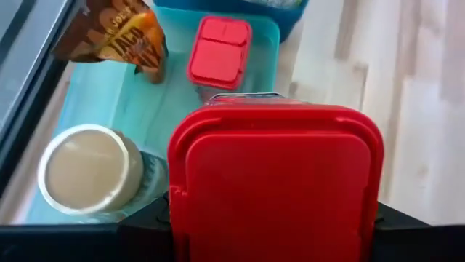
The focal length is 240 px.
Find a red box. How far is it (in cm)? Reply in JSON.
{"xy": [223, 39], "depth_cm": 20.6}
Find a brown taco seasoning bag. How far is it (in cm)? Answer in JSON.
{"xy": [113, 32], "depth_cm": 22.0}
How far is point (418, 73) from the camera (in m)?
0.288
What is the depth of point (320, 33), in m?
0.302
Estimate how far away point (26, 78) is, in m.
0.277
